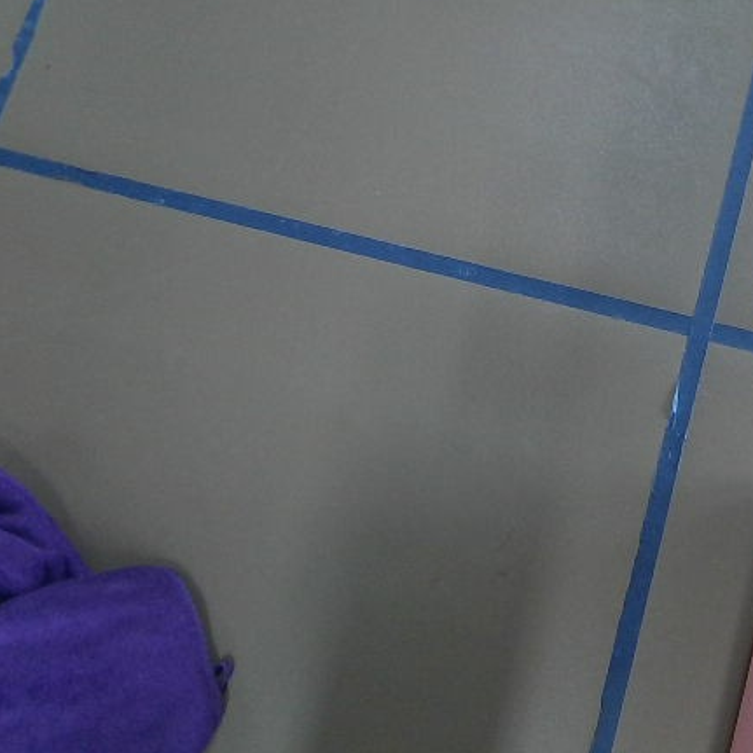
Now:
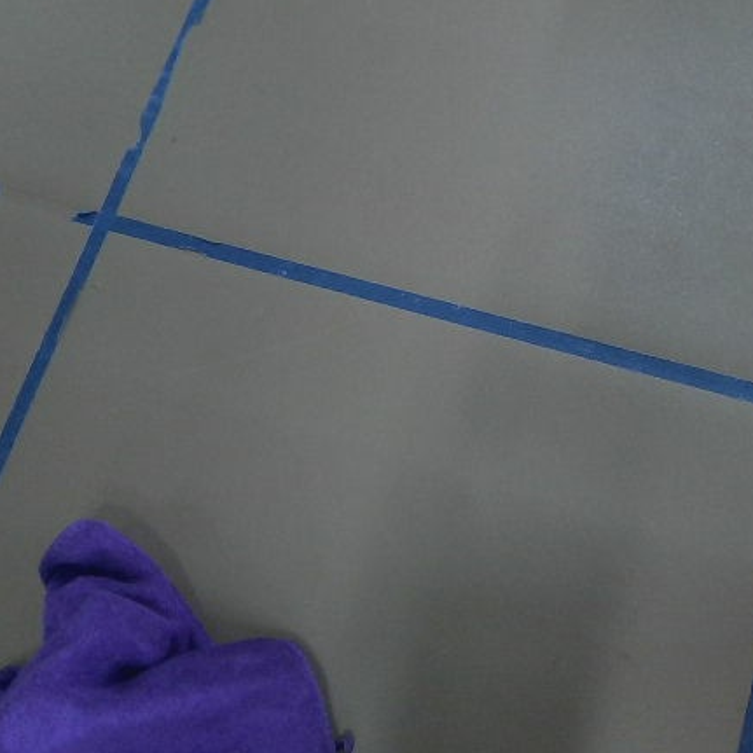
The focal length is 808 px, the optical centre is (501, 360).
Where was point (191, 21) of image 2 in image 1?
out of view
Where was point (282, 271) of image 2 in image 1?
[159, 199]
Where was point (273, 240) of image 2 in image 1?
[150, 167]
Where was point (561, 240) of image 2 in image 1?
[443, 163]
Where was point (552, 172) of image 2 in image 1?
[435, 93]
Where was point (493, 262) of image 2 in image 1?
[374, 187]
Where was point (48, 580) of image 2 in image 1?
out of view
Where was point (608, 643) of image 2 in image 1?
[486, 562]
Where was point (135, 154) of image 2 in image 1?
[8, 82]
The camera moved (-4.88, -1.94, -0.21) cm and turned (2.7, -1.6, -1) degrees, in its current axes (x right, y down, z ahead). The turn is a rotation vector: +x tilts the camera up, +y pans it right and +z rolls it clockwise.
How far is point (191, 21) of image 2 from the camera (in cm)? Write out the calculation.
In image 1: out of view, so can't triangulate
Depth ~ 48.3 cm
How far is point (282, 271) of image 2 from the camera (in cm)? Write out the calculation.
In image 1: (159, 199)
Lens distortion: small
With the camera's turn undone = (159, 199) rotated by (-2.7, 1.6, 1) degrees = (190, 234)
Shift in x = 190 - 282 = -92 px
Pixels from centre = 190 - 501 = -311 px
Depth = (focal length * move right - pixels from centre * move ahead) / shift = (808 * (-4.88) - (-311) * (-0.21)) / (-92) = (-3943.04 - 65.31) / (-92) = -4008.35 / (-92) = 43.6 cm
